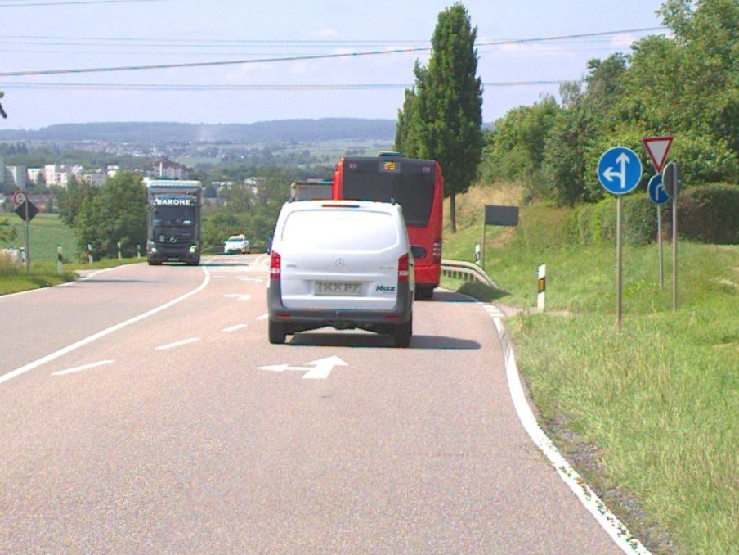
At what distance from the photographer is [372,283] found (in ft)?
115

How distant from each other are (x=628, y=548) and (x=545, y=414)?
32.0 feet

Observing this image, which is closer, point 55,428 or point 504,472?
point 504,472

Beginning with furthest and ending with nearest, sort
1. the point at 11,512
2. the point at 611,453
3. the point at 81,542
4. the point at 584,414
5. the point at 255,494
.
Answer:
1. the point at 584,414
2. the point at 611,453
3. the point at 255,494
4. the point at 11,512
5. the point at 81,542

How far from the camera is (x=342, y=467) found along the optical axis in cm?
1776

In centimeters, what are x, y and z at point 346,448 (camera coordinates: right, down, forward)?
(-16, 117, 1925)

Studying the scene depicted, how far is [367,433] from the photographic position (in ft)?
67.2

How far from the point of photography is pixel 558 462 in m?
18.4

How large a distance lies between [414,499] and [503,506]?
556mm

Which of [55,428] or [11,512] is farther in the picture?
[55,428]

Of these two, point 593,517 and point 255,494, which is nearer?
point 593,517

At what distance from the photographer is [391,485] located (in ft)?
54.0

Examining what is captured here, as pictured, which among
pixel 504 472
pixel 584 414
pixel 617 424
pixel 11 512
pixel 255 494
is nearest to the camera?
pixel 11 512

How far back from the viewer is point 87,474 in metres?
16.9

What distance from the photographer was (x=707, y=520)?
14.4 m

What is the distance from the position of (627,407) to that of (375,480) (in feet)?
16.6

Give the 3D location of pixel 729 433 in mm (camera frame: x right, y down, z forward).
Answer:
(2367, 1019, 18404)

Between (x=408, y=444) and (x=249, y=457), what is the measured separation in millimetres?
1672

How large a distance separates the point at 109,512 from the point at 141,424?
6259 millimetres

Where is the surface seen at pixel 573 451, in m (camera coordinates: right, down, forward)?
(1.44, 1.22, 19.71)

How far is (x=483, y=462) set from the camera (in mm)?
18248

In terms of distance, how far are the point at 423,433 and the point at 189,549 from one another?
24.7 ft

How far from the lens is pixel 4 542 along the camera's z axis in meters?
13.5
